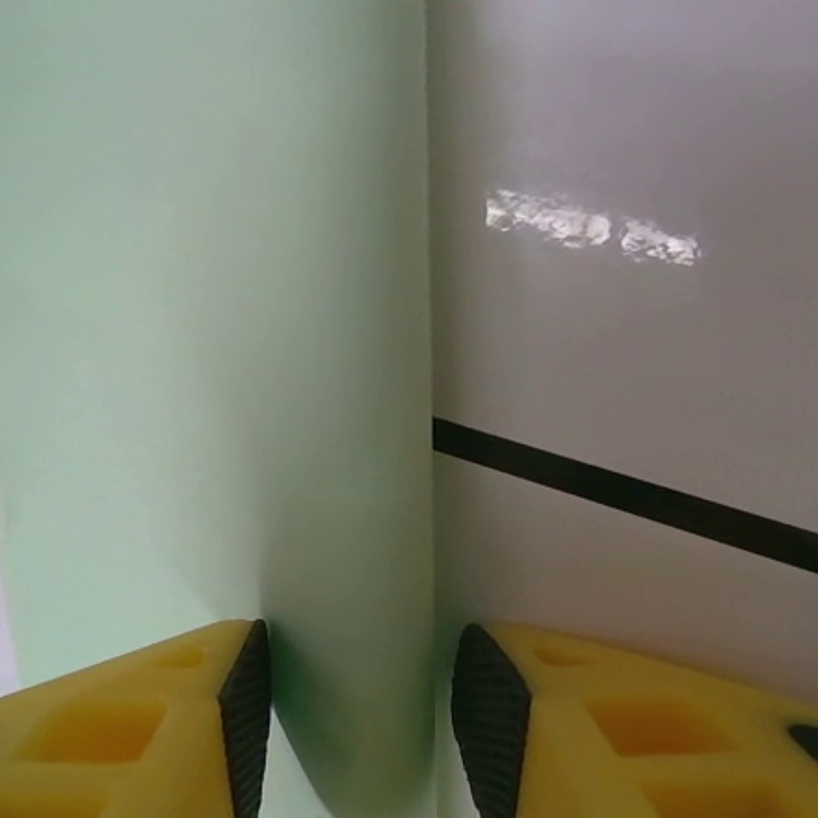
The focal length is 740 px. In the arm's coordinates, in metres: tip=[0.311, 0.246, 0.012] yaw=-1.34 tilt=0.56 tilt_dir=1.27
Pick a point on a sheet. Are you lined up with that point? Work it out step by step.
Sheet: pixel (194, 339)
Going straight down, the gripper lands at: (377, 650)
Gap right in the picture ≈ -0.027 m
Gap up in the picture ≈ 0.039 m
Picture right, in the arm's axes = (cos(yaw), sin(yaw)) = (cos(-1.34), sin(-1.34)) = (0.229, -0.973)
Picture up, in the arm's axes = (-sin(yaw), cos(yaw)) = (0.973, 0.229)
Move = gap right × picture right + gap up × picture up = -0.027 × (0.229, -0.973) + 0.039 × (0.973, 0.229) = (0.032, 0.035) m
Goal = tip + move = (0.311, 0.246) + (0.032, 0.035) = (0.343, 0.281) m
Length of the move = √(0.032² + 0.035²) = 0.047 m
Lined up (within 0.02 m)? 0.047 ≥ 0.02, so no
